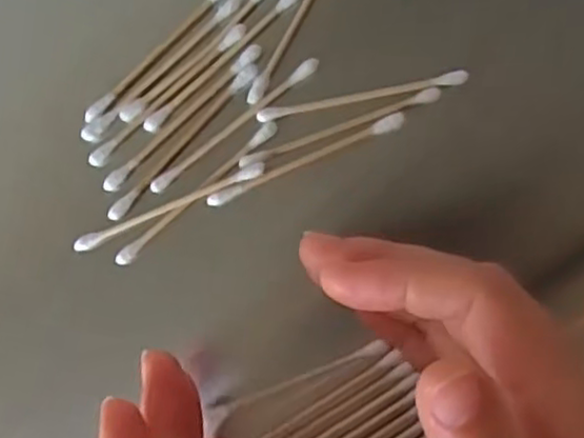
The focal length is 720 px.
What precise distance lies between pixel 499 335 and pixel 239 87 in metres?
0.12

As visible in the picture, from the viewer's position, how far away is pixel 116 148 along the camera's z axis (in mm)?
257

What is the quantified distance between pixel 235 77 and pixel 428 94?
0.07 meters

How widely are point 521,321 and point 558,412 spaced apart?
0.02 m

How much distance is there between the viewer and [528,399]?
6.89 inches

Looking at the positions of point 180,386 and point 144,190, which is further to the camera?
point 144,190

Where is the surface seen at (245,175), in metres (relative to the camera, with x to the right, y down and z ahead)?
(-0.016, -0.015, 0.249)

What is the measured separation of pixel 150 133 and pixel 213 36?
0.04 m

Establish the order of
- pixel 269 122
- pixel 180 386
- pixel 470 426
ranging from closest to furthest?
pixel 470 426 < pixel 180 386 < pixel 269 122

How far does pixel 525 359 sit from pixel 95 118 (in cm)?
16.6

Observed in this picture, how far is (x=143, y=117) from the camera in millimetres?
256

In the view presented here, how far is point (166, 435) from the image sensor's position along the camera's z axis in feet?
0.71

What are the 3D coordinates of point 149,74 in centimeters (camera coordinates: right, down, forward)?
(-5.1, -5.2, 25.8)

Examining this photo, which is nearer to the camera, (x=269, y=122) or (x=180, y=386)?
(x=180, y=386)

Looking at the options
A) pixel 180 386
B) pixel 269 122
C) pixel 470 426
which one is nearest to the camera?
pixel 470 426

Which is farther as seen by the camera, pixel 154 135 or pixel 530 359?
pixel 154 135

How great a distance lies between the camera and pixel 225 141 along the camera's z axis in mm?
255

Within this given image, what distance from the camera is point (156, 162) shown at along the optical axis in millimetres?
256

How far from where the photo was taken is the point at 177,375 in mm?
227

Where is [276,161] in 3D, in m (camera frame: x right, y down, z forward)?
(-0.005, -0.020, 0.250)

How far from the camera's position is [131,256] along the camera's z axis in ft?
0.84

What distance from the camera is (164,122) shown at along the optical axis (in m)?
0.26
